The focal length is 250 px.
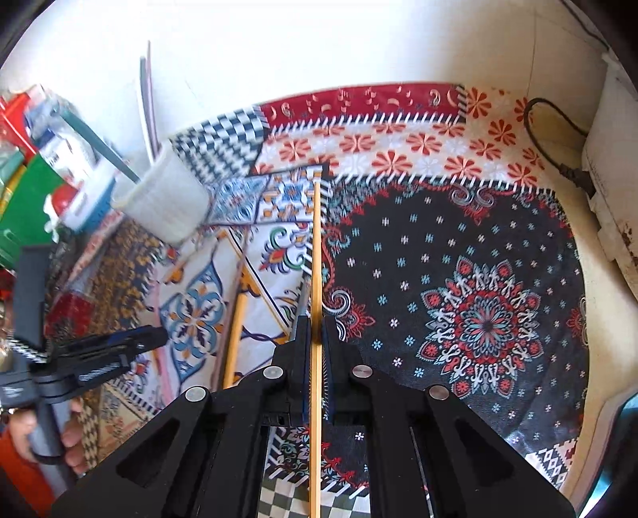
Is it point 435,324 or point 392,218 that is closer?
point 435,324

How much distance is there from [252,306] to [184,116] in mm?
322

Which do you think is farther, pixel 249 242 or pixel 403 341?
pixel 249 242

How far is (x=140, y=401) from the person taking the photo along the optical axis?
185mm

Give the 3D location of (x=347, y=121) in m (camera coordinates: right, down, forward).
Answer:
(0.044, -0.174, 0.264)

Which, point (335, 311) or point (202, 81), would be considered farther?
point (202, 81)

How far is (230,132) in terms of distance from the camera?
0.310 metres

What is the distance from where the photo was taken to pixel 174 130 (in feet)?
1.061

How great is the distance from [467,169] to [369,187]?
104 millimetres

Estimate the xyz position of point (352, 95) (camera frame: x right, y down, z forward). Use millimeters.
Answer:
(47, -193, 234)

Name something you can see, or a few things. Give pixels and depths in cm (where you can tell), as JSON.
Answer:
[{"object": "blurred white packet", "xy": [65, 153]}, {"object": "yellow chopstick", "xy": [316, 247], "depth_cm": 14.2}]

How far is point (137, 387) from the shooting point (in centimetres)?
19.3

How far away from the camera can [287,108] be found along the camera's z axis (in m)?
0.266

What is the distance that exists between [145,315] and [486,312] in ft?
1.065

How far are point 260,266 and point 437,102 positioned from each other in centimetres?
26.2

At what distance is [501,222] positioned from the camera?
0.530 ft

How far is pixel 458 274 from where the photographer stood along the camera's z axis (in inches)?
6.24

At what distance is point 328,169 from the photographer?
23.6cm
